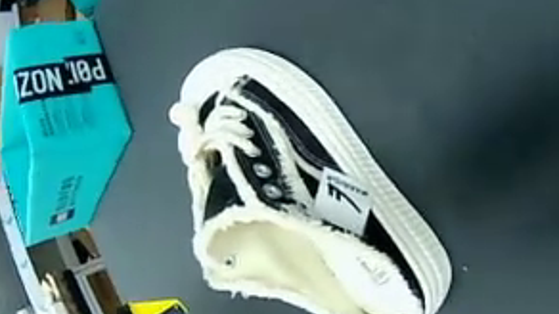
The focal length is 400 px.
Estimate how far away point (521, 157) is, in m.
0.214
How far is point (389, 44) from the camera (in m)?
0.247
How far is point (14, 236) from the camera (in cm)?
221.0
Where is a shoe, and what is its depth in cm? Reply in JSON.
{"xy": [311, 192], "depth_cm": 24.5}
